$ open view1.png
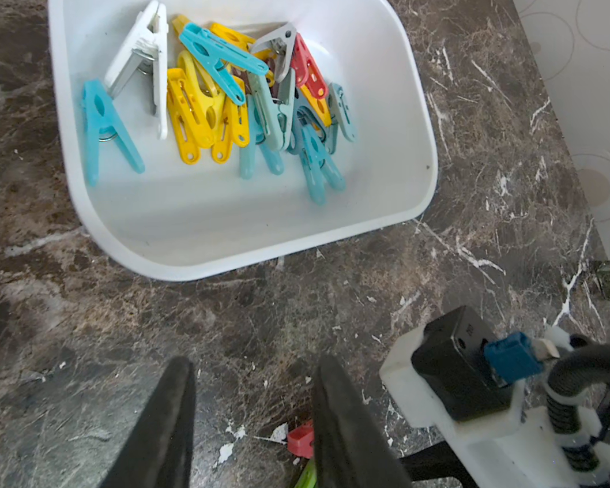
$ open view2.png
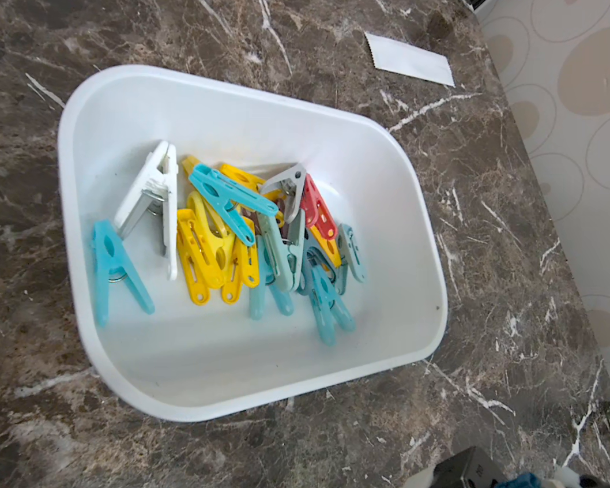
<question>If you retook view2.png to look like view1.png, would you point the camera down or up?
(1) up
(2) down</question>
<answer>(2)</answer>
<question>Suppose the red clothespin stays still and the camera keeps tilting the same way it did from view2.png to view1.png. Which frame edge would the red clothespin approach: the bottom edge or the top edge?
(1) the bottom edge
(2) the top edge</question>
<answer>(2)</answer>
